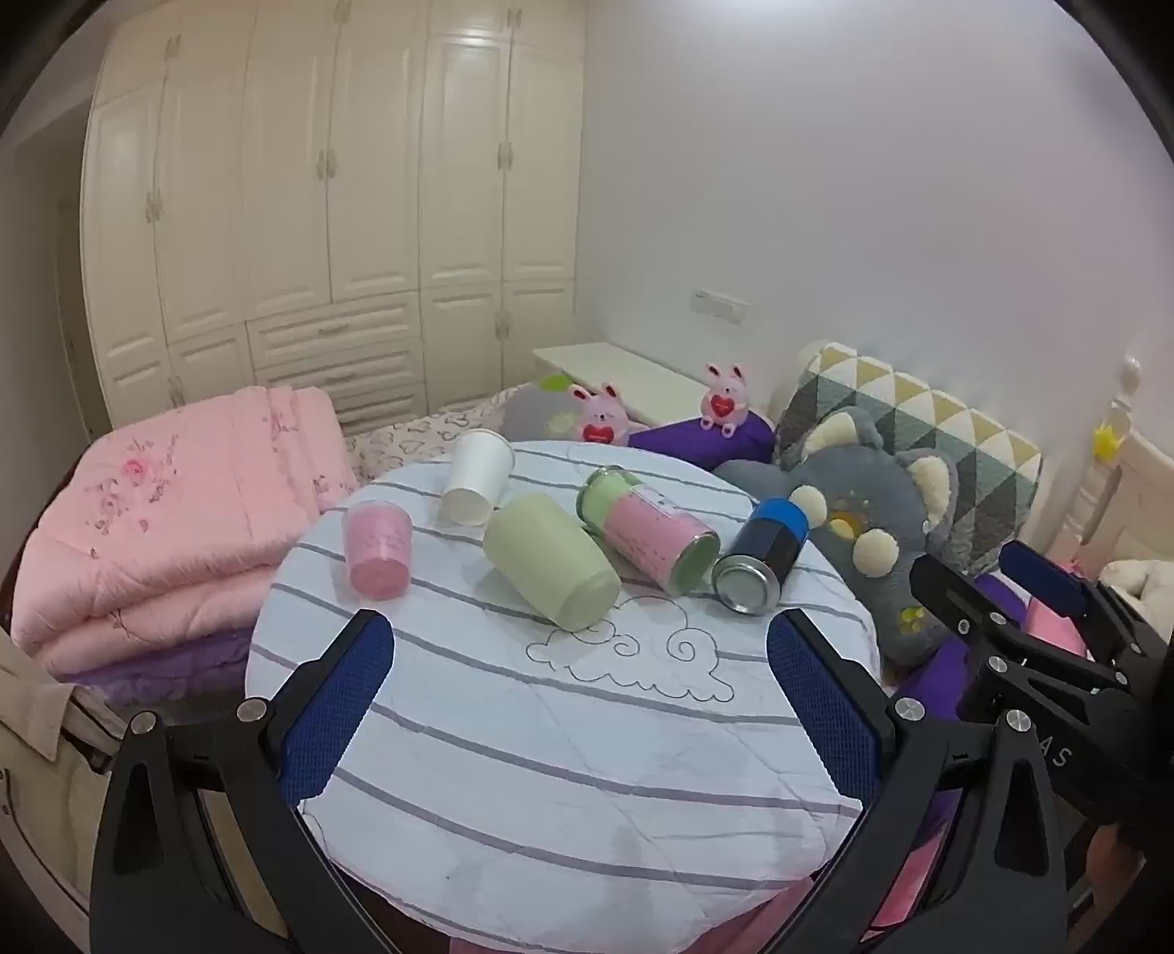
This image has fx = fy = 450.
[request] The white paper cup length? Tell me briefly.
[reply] About 0.105 metres.
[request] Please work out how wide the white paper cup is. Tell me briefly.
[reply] Close to 0.061 metres.
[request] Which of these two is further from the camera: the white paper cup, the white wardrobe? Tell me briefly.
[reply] Probably the white wardrobe.
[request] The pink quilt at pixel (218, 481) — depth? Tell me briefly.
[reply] 0.769 metres from the camera.
